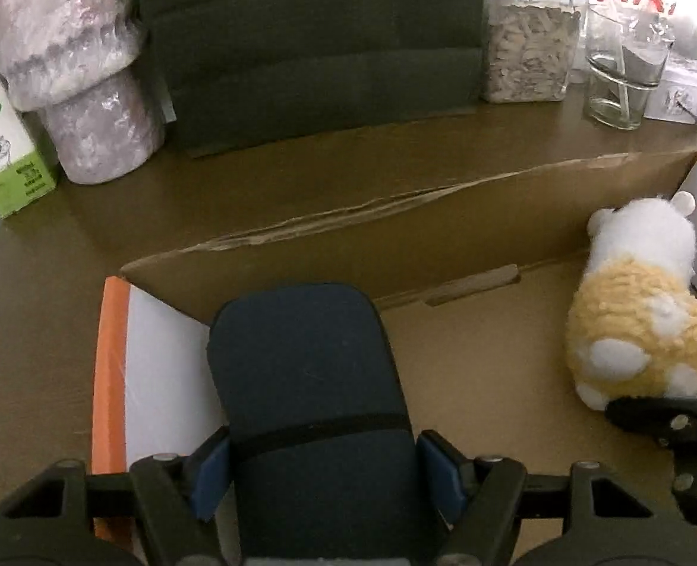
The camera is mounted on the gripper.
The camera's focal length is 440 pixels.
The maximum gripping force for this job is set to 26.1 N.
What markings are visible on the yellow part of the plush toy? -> White patches
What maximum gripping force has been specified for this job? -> The maximum gripping force specified is 26.1 N.
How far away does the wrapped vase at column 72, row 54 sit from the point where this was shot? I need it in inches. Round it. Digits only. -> 10
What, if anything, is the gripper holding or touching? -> The gripper's jaws are closed around a dark, rounded case-like object with a black band across it.
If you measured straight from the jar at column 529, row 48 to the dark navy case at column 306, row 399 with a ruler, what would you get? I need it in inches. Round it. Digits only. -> 14
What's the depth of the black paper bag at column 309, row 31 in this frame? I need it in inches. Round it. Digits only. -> 12
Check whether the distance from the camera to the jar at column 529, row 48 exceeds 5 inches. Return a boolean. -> true
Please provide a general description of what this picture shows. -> A gripper holds a dark padded object at an open cardboard box containing a plush toy, with various items standing on the brown table behind it.
